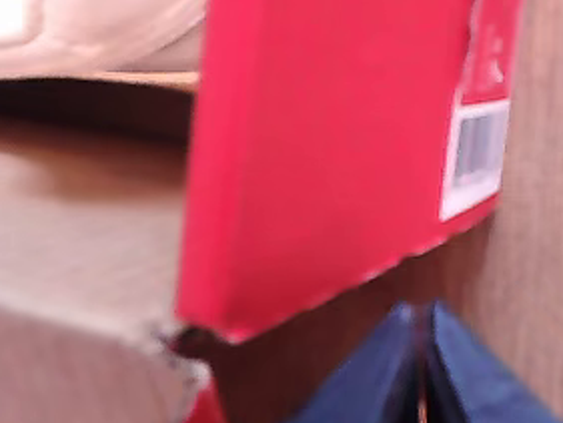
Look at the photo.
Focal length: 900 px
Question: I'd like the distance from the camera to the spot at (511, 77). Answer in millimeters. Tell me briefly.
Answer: Approximately 174 mm.

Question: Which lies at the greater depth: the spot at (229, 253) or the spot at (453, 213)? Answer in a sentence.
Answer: The spot at (453, 213) is further away.

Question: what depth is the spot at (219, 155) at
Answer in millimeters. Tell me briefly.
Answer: Maybe 86 mm.

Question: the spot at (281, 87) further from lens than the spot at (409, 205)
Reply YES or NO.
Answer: NO

